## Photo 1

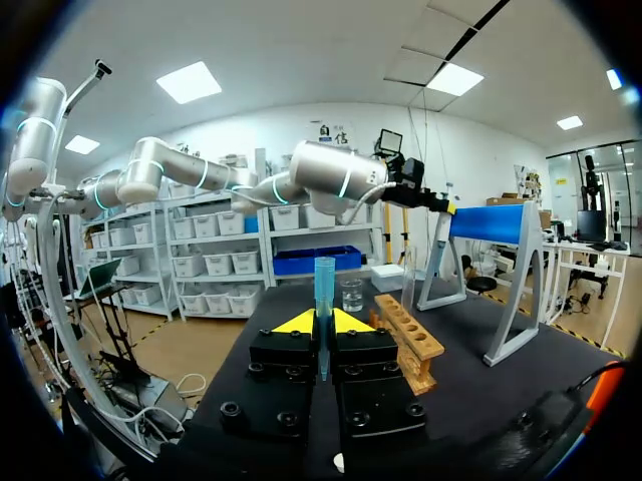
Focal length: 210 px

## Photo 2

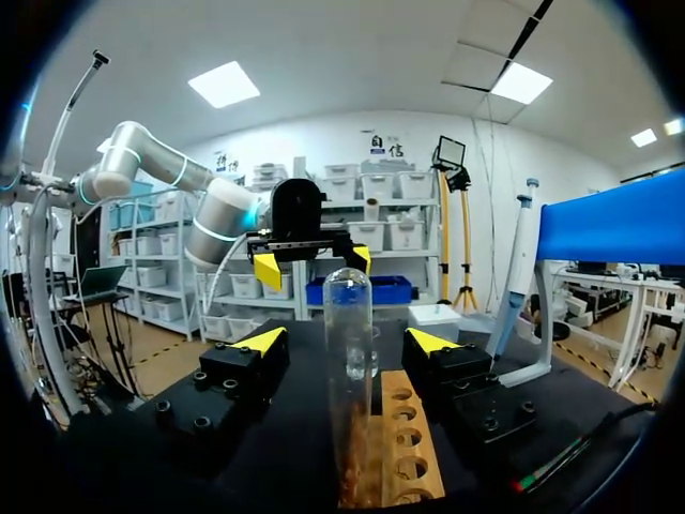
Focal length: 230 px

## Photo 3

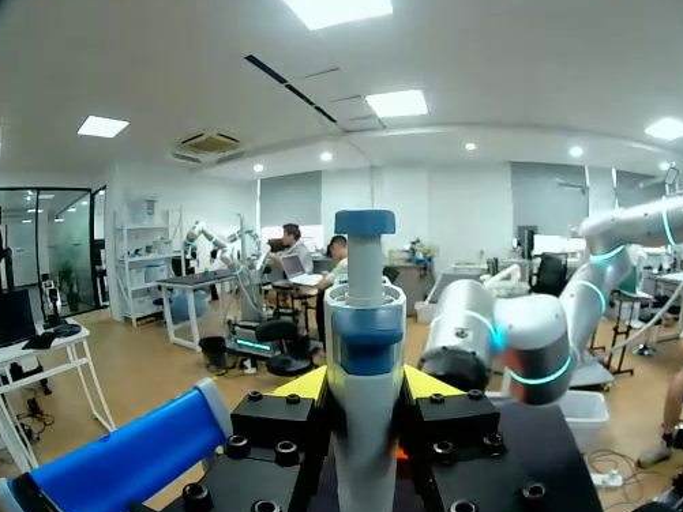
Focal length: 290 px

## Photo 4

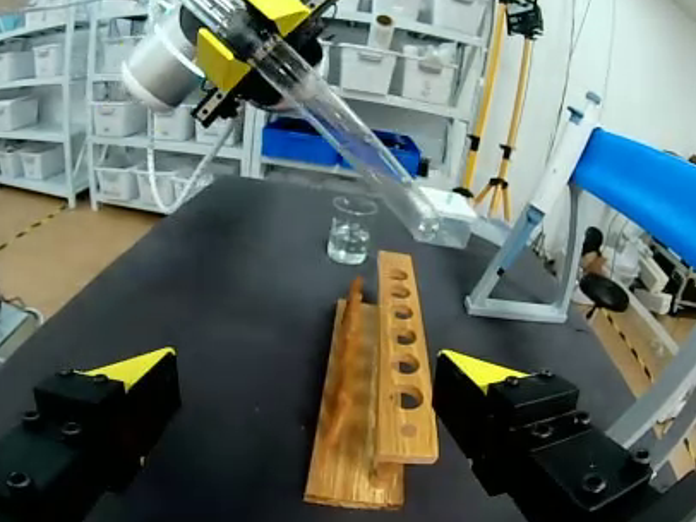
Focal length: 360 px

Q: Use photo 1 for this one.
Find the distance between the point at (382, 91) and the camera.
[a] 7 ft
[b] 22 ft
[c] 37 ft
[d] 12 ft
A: a
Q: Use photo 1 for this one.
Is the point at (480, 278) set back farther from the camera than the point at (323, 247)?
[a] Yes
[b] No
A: b
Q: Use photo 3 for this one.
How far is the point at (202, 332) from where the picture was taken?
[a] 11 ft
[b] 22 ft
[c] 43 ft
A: a
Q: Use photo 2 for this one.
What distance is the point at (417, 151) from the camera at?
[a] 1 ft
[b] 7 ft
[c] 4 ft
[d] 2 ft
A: b
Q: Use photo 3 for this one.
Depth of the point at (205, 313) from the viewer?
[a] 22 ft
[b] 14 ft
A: b
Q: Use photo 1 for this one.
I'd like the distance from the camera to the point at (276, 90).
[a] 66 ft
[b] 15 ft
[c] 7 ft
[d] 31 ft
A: c
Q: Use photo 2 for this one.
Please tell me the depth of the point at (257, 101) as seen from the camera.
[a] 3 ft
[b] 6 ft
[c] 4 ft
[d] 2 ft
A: b
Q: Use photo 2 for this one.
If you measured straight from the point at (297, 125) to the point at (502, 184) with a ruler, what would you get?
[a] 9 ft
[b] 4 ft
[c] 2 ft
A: a
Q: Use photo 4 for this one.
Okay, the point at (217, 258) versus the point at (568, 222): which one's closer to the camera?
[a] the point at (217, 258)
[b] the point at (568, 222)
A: a
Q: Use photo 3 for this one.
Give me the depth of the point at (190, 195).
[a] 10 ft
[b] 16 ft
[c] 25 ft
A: b
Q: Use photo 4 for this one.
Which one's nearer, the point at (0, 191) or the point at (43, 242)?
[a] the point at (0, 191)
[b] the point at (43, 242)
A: b
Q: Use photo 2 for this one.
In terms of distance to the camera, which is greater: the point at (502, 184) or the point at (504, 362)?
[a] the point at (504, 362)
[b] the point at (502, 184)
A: b
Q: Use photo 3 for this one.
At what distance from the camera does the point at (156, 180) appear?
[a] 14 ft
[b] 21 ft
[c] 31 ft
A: a
